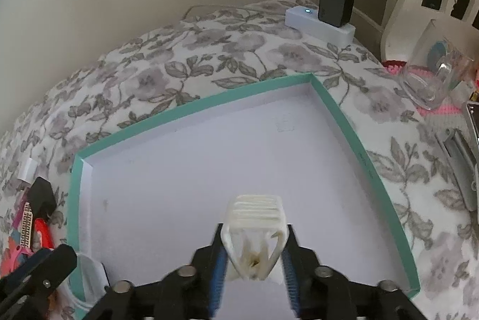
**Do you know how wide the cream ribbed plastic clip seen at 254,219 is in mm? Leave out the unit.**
29

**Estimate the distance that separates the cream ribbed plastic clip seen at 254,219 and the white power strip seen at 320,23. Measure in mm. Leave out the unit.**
327

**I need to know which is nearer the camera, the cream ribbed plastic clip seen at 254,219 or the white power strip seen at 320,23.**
cream ribbed plastic clip

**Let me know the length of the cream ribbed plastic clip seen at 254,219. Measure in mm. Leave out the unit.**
46

